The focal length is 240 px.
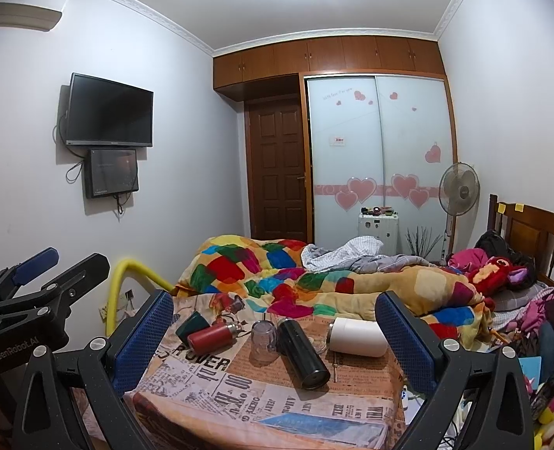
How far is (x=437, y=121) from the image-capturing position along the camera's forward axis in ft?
5.989

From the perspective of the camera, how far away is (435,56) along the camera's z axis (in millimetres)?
1633

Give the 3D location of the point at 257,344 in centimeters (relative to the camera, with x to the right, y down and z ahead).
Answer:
(-4.3, 27.1, 49.8)

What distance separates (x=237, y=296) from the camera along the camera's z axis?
84.2 centimetres

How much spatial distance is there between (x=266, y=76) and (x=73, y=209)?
218.3 centimetres

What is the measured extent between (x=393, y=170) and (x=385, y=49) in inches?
51.41

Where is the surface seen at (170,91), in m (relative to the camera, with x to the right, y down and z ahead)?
(-0.929, -1.172, 1.725)

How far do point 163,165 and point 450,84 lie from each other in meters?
2.824

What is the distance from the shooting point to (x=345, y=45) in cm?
189.8

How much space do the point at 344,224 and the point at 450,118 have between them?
5.264 feet

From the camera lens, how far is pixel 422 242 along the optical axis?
2066 mm

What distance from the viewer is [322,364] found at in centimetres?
41.4

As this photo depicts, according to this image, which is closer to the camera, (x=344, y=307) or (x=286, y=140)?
(x=344, y=307)

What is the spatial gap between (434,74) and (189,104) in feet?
8.199

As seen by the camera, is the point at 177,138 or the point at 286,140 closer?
the point at 177,138

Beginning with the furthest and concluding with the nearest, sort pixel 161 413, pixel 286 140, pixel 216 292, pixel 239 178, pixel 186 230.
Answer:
pixel 239 178, pixel 286 140, pixel 186 230, pixel 216 292, pixel 161 413

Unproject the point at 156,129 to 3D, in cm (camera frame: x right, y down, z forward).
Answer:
(-95.9, -75.9, 164.0)

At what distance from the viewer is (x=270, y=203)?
10.433 ft

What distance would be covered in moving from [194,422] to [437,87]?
2.873 m

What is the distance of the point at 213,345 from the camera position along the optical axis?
528mm

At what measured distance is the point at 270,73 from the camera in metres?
2.198

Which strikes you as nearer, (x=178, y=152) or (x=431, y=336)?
(x=431, y=336)

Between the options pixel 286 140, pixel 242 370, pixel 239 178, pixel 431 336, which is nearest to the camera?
pixel 431 336
